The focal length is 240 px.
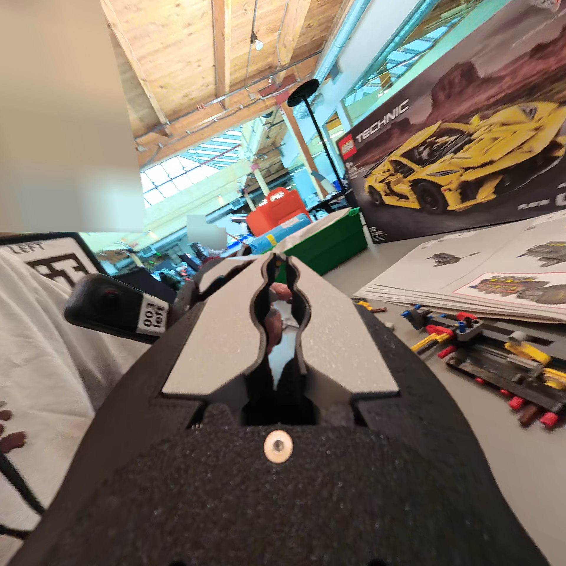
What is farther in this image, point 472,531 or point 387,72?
point 387,72

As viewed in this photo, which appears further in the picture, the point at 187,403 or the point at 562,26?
the point at 562,26

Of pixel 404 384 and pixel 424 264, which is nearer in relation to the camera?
pixel 404 384

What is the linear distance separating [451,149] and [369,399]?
0.470m

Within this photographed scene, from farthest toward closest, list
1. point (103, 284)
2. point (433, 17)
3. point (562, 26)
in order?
point (433, 17), point (562, 26), point (103, 284)

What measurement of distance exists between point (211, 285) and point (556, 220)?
400 mm

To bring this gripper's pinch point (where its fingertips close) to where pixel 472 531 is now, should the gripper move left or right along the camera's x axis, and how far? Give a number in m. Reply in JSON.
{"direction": "right", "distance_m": 0.032}

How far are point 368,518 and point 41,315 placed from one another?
343mm

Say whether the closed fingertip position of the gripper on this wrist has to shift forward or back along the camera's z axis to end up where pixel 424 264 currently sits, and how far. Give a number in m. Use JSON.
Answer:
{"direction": "forward", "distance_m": 0.230}

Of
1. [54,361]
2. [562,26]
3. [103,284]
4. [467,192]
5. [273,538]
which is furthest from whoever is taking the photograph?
[467,192]

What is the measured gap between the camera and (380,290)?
377mm

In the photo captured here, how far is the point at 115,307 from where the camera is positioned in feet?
0.679

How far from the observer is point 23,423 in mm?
182

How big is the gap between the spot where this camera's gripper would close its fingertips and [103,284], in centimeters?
16.1

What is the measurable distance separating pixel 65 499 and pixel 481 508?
7.9 centimetres

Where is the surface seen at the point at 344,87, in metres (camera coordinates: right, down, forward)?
(1.293, -4.116, 4.997)

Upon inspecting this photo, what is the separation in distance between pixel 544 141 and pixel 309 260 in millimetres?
398

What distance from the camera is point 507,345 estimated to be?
0.184 metres

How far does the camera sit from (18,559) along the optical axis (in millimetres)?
39

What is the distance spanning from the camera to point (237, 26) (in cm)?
336.9

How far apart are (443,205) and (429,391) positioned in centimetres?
47.6

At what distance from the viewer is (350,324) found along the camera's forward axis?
86 mm

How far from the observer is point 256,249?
1.298m

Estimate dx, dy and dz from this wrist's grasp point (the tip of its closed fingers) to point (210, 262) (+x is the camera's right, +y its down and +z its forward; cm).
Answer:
(-6.8, -0.4, 7.6)

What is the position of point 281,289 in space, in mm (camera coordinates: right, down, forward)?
(-1, 6, 212)

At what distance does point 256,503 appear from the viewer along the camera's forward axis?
0.138ft

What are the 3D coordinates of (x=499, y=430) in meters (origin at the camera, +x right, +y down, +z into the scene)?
(0.136, 0.093, 0.149)
